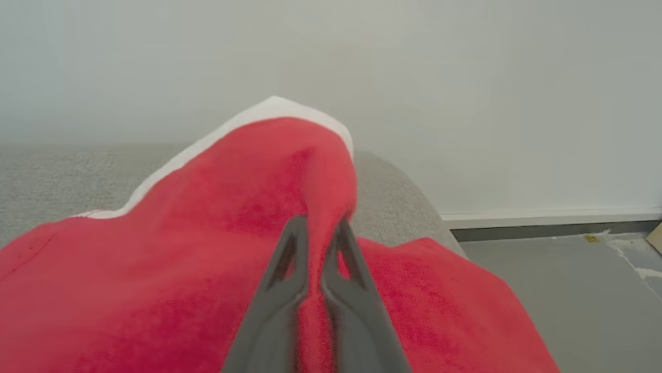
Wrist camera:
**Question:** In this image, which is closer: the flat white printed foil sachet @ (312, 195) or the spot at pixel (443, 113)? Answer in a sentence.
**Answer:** No flat white printed foil sachet in view, so I can't say.

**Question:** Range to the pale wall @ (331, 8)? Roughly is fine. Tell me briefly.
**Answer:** Roughly 44 cm.

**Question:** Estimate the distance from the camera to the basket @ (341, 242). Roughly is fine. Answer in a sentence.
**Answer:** This photo doesn't show any basket.

